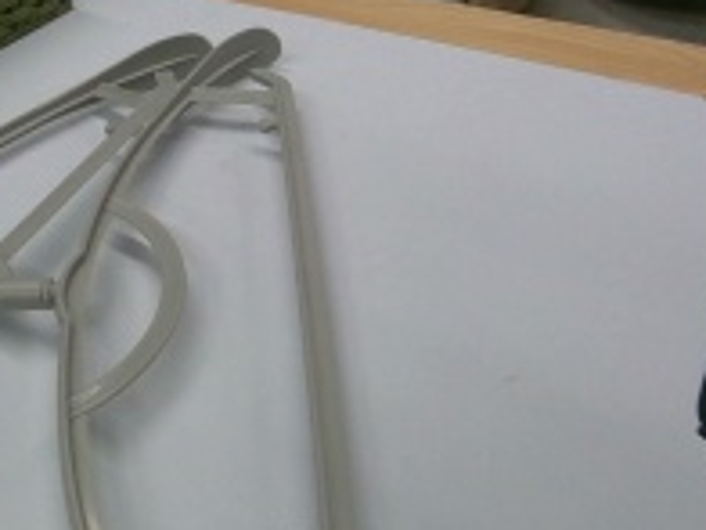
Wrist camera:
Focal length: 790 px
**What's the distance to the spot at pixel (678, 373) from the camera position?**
roughly 29.0 centimetres

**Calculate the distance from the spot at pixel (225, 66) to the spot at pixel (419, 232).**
roughly 16.7 centimetres

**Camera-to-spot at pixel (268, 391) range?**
roughly 28.8 centimetres

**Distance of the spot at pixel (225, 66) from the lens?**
roughly 43.9 centimetres

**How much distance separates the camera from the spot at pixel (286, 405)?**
roughly 28.3 centimetres

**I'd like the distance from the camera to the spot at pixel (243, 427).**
roughly 27.7 centimetres

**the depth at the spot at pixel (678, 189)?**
roughly 36.4 centimetres

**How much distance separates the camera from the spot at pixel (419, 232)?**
roughly 35.0 centimetres

